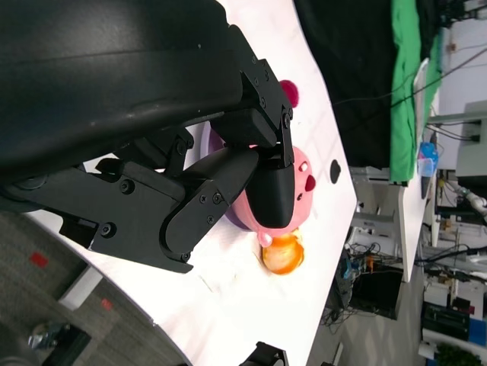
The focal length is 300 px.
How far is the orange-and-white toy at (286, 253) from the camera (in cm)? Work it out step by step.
Physical span ≈ 7.5 cm
Edge pixels: (262, 262), (303, 247)
Span in pixels = √((303 − 262)² + (262 − 247)²) = 44 px
Distance = focal length × physical span ÷ span in pixels = 300 × 7.5 ÷ 44 = 51.1 cm
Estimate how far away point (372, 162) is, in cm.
113.2
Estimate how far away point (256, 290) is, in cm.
49.6
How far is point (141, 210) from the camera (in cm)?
8.9
